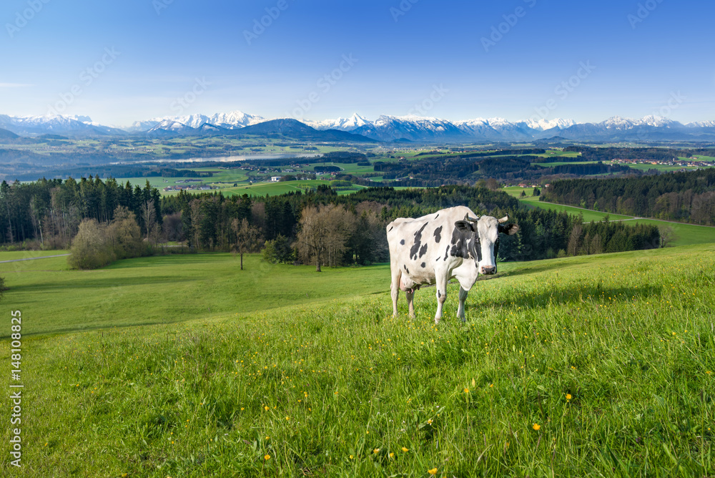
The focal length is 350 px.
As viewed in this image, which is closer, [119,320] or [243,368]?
[243,368]

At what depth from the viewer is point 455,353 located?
5.69 m

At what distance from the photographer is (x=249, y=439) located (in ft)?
14.6

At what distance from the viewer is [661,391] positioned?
377 cm

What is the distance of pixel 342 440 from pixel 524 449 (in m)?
1.90

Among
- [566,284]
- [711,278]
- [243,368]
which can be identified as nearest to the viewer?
[243,368]

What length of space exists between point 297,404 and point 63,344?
54.4 ft

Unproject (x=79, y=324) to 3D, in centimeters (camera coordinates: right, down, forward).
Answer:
(-3026, 929, 3806)

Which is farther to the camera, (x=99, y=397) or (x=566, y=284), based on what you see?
(x=566, y=284)

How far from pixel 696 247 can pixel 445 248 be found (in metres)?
56.1

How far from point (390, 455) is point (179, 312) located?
149 feet

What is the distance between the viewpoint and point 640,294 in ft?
28.6

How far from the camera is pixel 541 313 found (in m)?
7.08

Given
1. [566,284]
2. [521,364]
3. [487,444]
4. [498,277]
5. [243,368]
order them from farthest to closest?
1. [498,277]
2. [566,284]
3. [243,368]
4. [521,364]
5. [487,444]

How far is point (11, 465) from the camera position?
474 centimetres

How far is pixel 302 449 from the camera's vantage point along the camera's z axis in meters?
3.99

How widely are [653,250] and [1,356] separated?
7218cm

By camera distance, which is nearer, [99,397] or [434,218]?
[99,397]

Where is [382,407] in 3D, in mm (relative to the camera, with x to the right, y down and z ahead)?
(319, 2180, 4535)

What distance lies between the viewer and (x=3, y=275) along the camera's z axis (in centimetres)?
6631

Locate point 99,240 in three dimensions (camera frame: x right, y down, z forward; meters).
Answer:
(-56.87, 0.39, 77.06)

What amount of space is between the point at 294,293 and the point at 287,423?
4916cm

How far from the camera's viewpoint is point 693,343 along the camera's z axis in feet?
14.4
